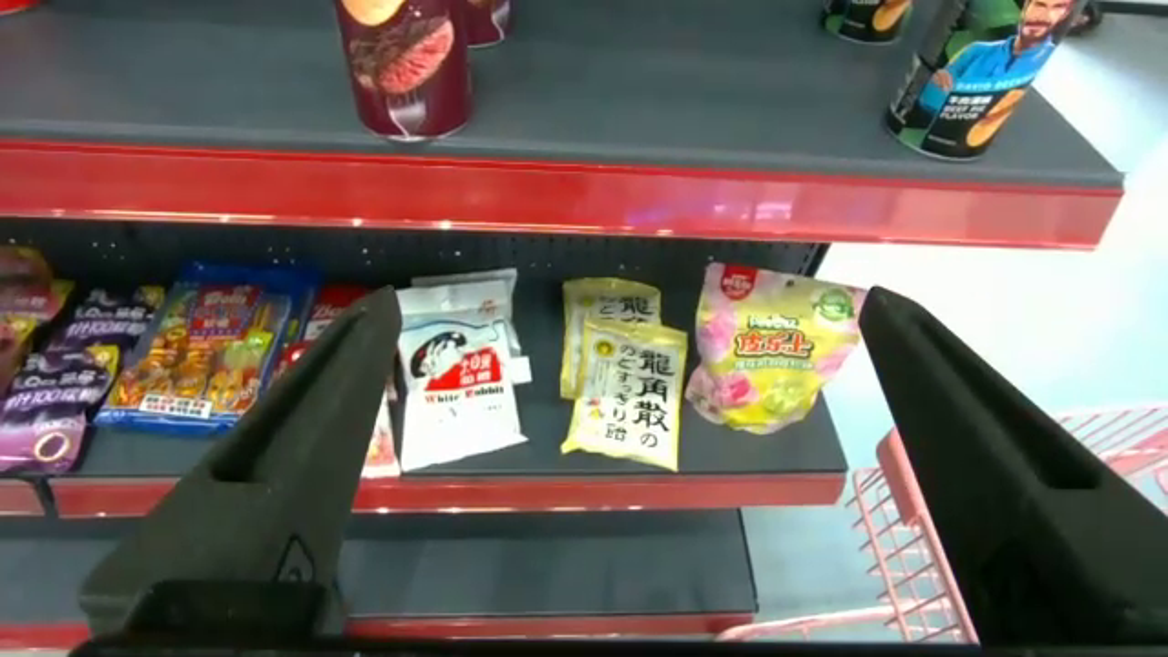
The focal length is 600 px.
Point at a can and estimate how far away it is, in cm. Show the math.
Pixel: (404, 35)
Opposite edges: (349, 72), (467, 63)
Size in pixels = √((467 − 349)² + (72 − 63)²) = 118 px
Actual size ≈ 6.0 cm
Distance from the camera = focal length × actual size ÷ size in pixels = 600 × 6.0 ÷ 118 = 30.5 cm
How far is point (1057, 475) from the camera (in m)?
0.081
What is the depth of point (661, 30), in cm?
46.4
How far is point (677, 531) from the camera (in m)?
1.033
